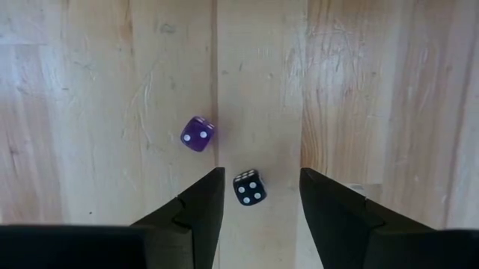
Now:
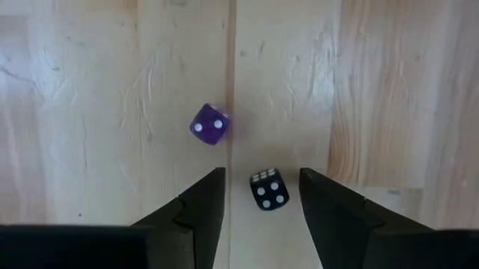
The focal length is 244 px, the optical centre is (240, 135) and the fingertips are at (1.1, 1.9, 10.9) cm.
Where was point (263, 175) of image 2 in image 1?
[244, 176]
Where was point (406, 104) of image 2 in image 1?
[365, 112]
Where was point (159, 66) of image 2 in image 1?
[153, 85]
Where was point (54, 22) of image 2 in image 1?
[62, 48]
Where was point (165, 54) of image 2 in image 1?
[159, 75]
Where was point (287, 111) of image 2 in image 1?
[264, 121]
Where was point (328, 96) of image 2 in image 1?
[299, 106]
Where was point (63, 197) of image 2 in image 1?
[76, 198]
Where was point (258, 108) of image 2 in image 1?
[239, 119]
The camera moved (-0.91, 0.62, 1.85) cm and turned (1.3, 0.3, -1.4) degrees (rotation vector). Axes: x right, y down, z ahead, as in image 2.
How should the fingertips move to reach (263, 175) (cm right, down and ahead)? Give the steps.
Same point in image 1: (244, 176)
Lens distortion: small
Corrected for the turn = (244, 176) rotated by (-1.3, -0.3, 1.4) degrees = (242, 182)
Parallax in x = 242 − 263 = -21 px
Pixels from centre = 242 − 240 = 2 px
Depth = (focal length × move right − pixels from centre × move ahead) ÷ parallax = (244 × (-0.91) − 2 × 1.85) ÷ (-21) = (-222.04 − 3.7) ÷ (-21) = -225.74 ÷ (-21) = 10.7 cm
Right of the camera = (x − centre x) × depth ÷ focal length = (263 − 240) × 10.7 ÷ 244 = 1.0 cm
Down from the camera = (y − centre y) × depth ÷ focal length = (175 − 135) × 10.7 ÷ 244 = 1.8 cm
From the fingertips = (right, down, depth) − fingertips = (1.0, 1.8, 10.7) − (1.1, 1.9, 10.9) = (-0.1, -0.1, -0.2) cm
Between the fingers? yes
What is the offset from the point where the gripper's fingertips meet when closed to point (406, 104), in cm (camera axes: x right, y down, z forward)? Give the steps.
Same point in image 1: (365, 112)
Lens distortion: small
Corrected for the turn = (365, 112) rotated by (-1.3, -0.3, 1.4) degrees = (364, 121)
Parallax in x = 364 − 406 = -42 px
Pixels from centre = 364 − 240 = 124 px
Depth = (focal length × move right − pixels from centre × move ahead) ÷ parallax = (244 × (-0.91) − 124 × 1.85) ÷ (-42) = (-222.04 − 229.4) ÷ (-42) = -451.44 ÷ (-42) = 10.7 cm
Right of the camera = (x − centre x) × depth ÷ focal length = (406 − 240) × 10.7 ÷ 244 = 7.3 cm
Down from the camera = (y − centre y) × depth ÷ focal length = (104 − 135) × 10.7 ÷ 244 = -1.4 cm
From the fingertips = (right, down, depth) − fingertips = (7.3, -1.4, 10.7) − (1.1, 1.9, 10.9) = (6.2, -3.3, -0.2) cm
Between the fingers? no
